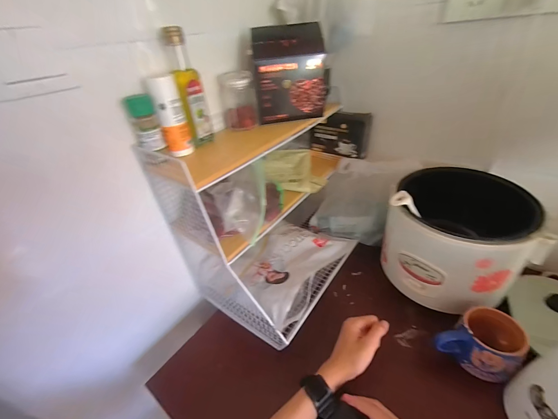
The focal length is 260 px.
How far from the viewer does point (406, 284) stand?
54.3cm

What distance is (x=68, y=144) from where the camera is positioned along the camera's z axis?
15.00 inches

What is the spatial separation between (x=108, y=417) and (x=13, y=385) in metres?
0.219

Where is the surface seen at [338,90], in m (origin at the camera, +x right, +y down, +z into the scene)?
(0.153, -0.305, 0.656)

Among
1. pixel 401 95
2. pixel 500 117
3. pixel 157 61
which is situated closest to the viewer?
pixel 157 61

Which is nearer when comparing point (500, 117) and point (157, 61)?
point (157, 61)

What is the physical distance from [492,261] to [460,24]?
0.427 metres

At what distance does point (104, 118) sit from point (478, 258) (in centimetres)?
67.2

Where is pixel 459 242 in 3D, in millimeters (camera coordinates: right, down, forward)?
(308, 57, 434)

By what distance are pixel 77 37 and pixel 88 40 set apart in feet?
0.065

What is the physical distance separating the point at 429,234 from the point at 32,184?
630mm

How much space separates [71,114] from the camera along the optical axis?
37.4cm

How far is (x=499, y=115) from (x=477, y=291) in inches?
13.82

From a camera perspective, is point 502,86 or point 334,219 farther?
point 334,219

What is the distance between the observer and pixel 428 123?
23.56 inches

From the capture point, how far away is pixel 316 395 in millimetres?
408

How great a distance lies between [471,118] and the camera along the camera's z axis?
0.539m

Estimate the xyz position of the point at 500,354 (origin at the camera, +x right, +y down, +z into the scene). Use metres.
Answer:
(0.351, 0.230, 0.403)

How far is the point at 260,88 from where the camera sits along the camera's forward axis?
1.795 ft

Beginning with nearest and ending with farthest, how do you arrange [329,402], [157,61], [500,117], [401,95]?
[329,402]
[157,61]
[500,117]
[401,95]

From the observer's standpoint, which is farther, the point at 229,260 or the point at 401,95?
the point at 401,95

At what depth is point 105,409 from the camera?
58.0 cm

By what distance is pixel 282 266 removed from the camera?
55.0 cm
